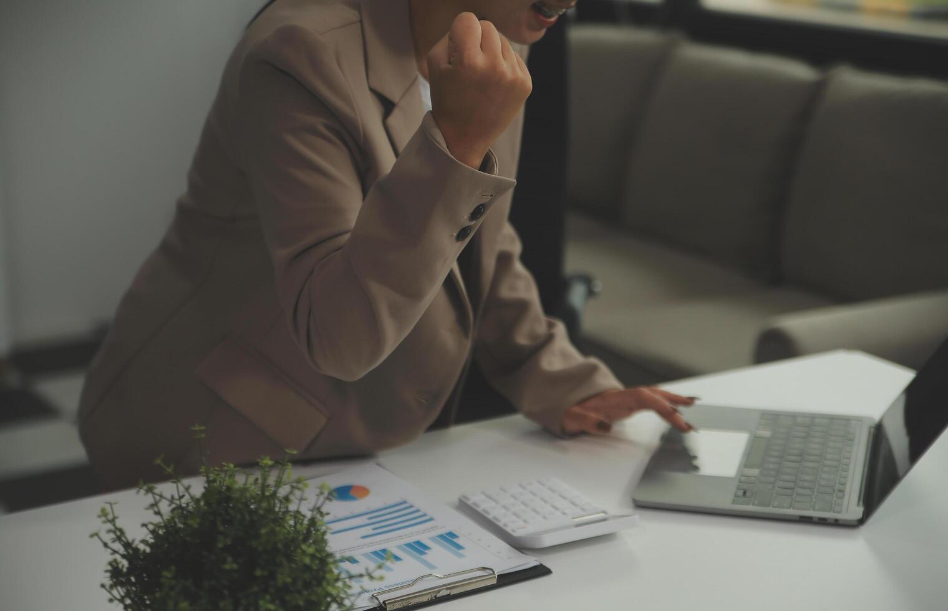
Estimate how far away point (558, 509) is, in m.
0.97
